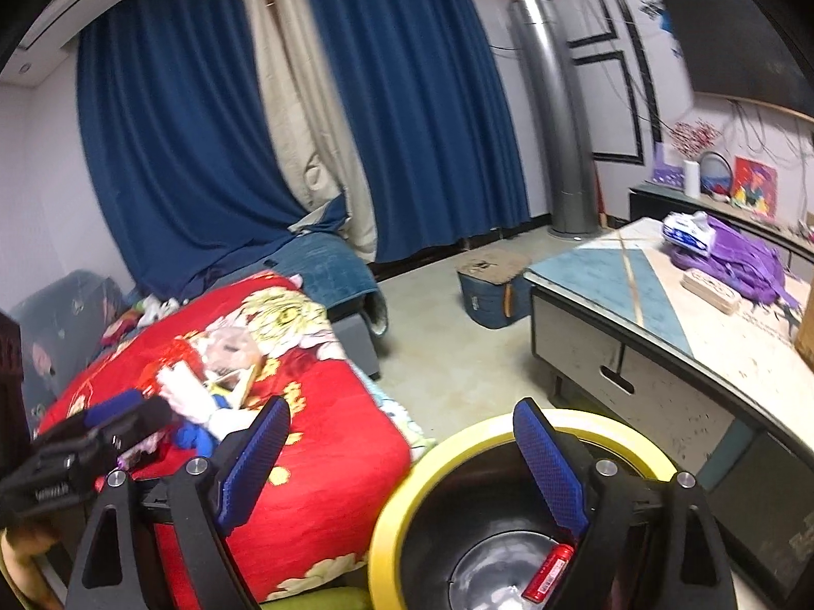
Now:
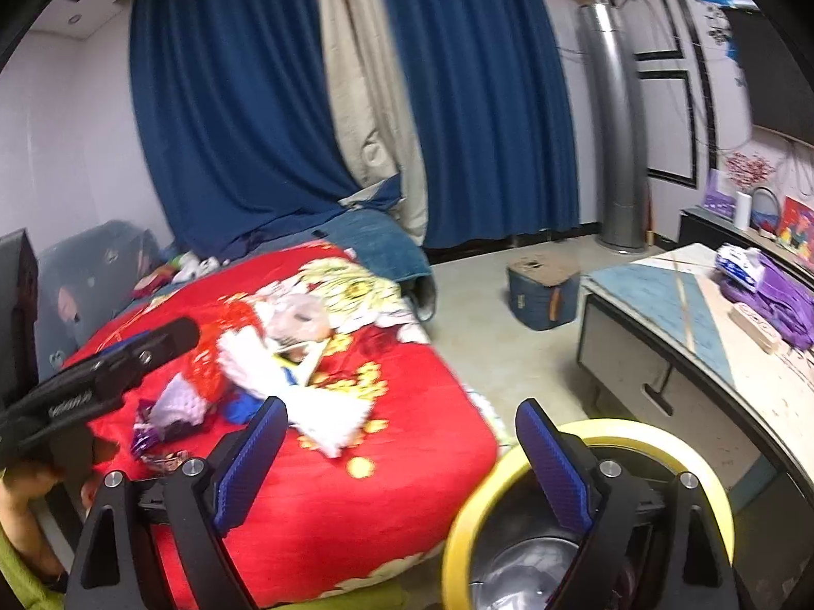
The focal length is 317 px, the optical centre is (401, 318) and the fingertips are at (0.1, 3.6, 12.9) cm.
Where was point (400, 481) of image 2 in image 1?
[313, 486]
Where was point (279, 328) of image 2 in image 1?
[212, 360]
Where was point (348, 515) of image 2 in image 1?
[272, 519]
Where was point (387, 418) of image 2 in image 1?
[302, 430]
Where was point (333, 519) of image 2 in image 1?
[261, 523]
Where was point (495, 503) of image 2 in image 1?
[419, 502]
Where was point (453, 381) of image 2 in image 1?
[363, 390]
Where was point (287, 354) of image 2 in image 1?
[224, 383]
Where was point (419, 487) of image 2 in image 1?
[331, 490]
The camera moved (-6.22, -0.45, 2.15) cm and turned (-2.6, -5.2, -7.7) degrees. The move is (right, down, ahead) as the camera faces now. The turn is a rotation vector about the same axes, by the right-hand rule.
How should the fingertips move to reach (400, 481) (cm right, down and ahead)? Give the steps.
Same point in image 1: (313, 486)
Lens distortion: too large to triangulate
Depth ≈ 19.7 cm
Right of the camera ≈ -0.1 cm
Down from the camera ≈ 11.2 cm
Offset = (right, down, depth) − fingertips = (-0.1, 11.2, 19.7) − (0.1, 3.6, 12.9) = (-0.2, 7.6, 6.8) cm
Between the fingers? no
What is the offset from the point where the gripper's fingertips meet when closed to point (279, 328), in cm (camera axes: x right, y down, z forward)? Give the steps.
Same point in image 1: (212, 360)
Lens distortion: too large to triangulate
Depth ≈ 31.0 cm
Right of the camera ≈ -12.7 cm
Down from the camera ≈ 1.0 cm
Offset = (right, down, depth) − fingertips = (-12.7, 1.0, 31.0) − (0.1, 3.6, 12.9) = (-12.8, -2.6, 18.1) cm
Between the fingers? no
